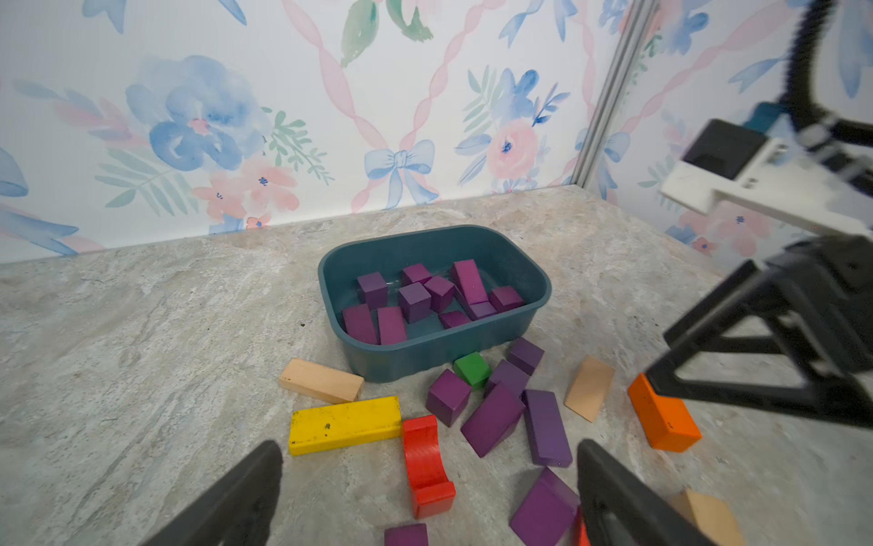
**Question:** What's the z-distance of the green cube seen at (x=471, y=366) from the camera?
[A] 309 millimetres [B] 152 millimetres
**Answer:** A

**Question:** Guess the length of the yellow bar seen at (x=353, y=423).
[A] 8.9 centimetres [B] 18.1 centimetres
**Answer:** A

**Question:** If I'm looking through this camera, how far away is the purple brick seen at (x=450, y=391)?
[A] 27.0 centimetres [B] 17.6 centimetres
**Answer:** A

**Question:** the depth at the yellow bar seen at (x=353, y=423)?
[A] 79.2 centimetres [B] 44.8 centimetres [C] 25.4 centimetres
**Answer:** C

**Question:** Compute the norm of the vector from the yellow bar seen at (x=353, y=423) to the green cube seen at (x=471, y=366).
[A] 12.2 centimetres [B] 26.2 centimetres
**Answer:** A

